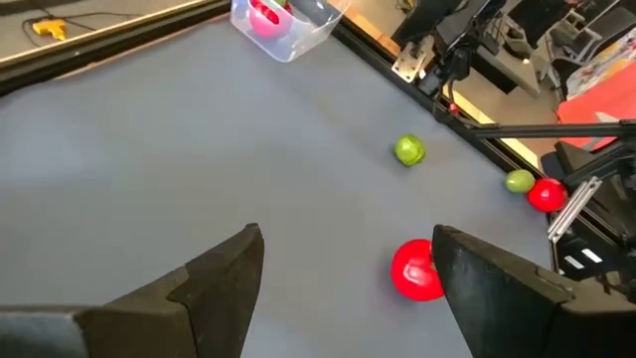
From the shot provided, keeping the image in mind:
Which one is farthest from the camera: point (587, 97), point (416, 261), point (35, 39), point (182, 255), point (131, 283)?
point (587, 97)

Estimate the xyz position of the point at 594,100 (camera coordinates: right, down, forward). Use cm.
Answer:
(312.8, -93.0, 363.1)

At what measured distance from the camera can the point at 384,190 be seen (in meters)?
0.471

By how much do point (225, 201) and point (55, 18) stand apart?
1.654m

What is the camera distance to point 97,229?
0.274m

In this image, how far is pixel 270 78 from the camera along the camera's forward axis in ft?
1.610

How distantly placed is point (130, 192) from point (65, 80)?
0.150 metres

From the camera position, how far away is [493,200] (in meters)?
0.598

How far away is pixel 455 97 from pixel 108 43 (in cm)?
71.0

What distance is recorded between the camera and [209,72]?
43.7 cm

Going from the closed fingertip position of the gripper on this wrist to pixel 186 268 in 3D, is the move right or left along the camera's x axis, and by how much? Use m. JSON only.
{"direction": "left", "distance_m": 0.041}

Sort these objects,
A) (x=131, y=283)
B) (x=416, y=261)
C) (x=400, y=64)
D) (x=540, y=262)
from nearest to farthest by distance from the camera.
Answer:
(x=131, y=283)
(x=416, y=261)
(x=540, y=262)
(x=400, y=64)

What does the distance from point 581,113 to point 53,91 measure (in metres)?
4.781

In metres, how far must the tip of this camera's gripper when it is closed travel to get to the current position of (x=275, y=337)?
0.227

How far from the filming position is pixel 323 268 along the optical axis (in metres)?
0.355

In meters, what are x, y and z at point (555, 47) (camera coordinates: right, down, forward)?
(3.553, -2.050, 4.824)

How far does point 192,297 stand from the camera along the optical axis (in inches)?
2.40

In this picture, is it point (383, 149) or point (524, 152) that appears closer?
point (383, 149)

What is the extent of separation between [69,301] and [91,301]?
14 millimetres

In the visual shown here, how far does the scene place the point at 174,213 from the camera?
0.312 meters

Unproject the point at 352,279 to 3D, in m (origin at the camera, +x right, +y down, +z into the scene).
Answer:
(0.036, 0.110, 0.363)

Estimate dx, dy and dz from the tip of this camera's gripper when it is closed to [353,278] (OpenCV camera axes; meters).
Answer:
(0.027, 0.090, 0.255)

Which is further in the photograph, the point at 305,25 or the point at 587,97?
the point at 587,97

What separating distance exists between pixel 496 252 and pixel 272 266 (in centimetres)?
27.2

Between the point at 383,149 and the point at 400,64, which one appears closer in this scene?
the point at 383,149

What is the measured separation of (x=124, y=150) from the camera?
0.323m

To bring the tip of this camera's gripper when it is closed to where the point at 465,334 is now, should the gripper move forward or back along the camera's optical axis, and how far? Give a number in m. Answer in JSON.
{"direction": "back", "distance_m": 0.022}
